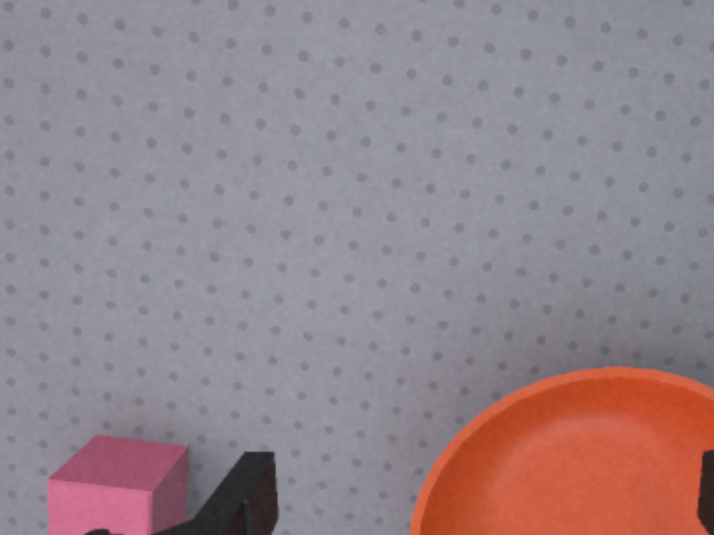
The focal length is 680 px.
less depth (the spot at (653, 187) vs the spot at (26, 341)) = the spot at (653, 187)
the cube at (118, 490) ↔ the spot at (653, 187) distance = 18.6 cm
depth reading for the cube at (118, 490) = 21.2 cm
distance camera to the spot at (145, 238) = 22.7 cm
